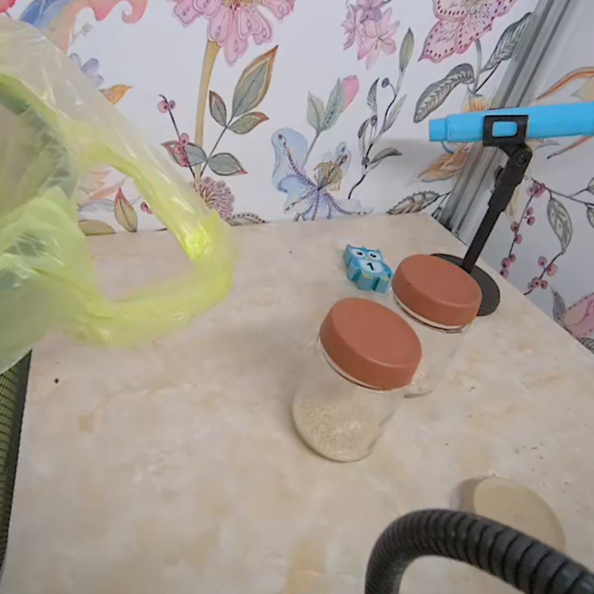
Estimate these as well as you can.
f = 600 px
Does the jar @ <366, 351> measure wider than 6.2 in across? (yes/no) No.
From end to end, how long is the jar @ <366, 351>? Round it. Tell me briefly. From one end to the other, the jar @ <366, 351> is roughly 0.13 m.
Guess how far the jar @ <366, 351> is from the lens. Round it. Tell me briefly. Looking through the camera, the jar @ <366, 351> is about 0.46 m away.
